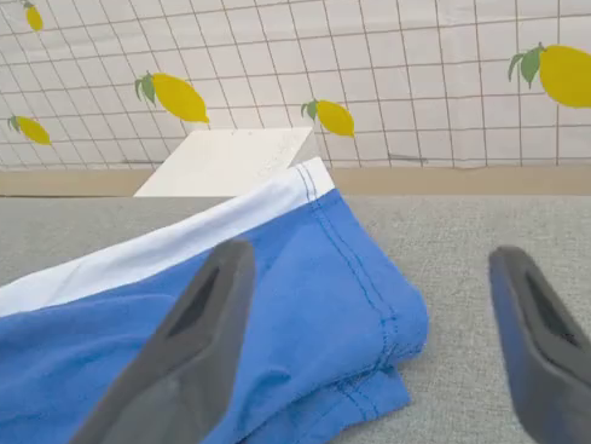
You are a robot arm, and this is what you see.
- the surface at x=116, y=65 depth value: 38.0 in
- the surface at x=264, y=88 distance to camera: 35.2 in
- Euclidean the surface at x=264, y=88–the surface at x=405, y=157: 9.2 in
